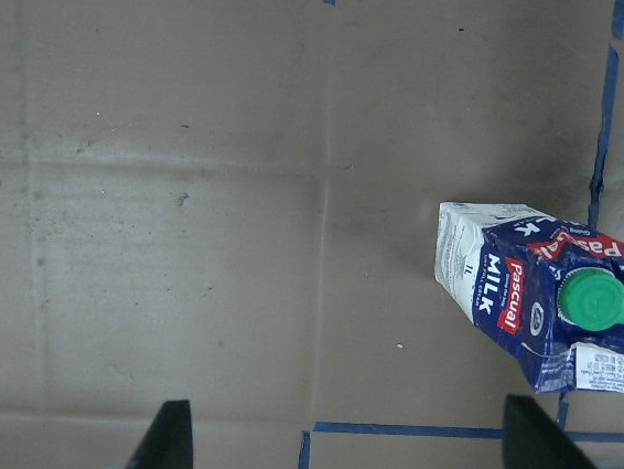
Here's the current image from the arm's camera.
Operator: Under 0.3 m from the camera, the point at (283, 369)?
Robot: No
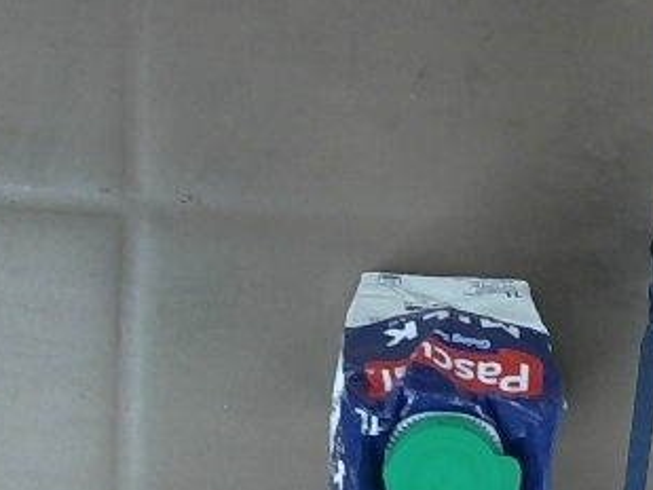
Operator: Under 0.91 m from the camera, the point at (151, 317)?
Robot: Yes
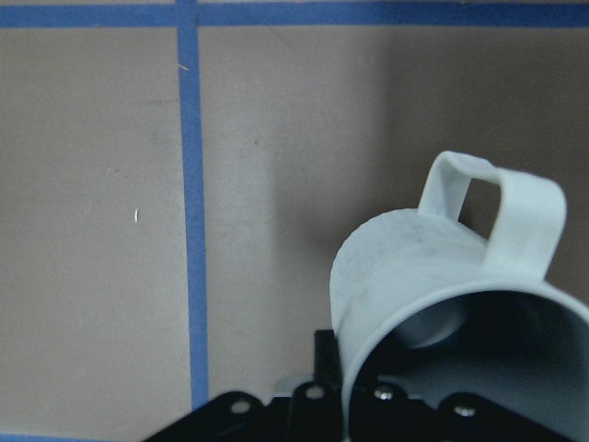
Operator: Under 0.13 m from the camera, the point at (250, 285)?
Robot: No
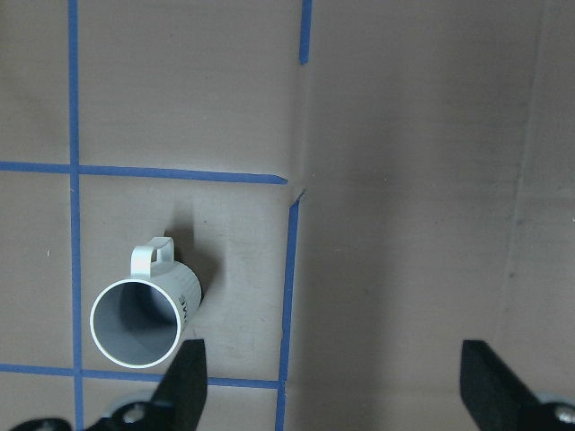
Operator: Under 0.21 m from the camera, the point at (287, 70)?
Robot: No
